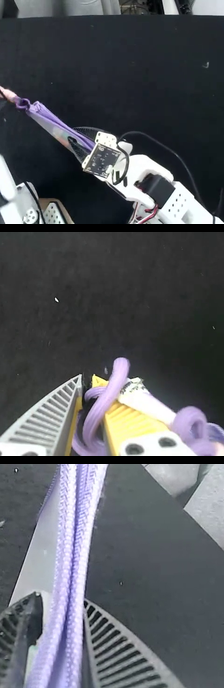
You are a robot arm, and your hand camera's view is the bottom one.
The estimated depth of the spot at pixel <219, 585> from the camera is 44 centimeters.
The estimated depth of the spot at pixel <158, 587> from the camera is 38 centimeters.
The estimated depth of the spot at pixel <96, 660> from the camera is 10 centimeters.
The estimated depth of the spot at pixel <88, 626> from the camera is 11 centimeters.
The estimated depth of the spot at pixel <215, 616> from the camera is 40 centimeters.
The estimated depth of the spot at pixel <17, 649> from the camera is 10 centimeters.
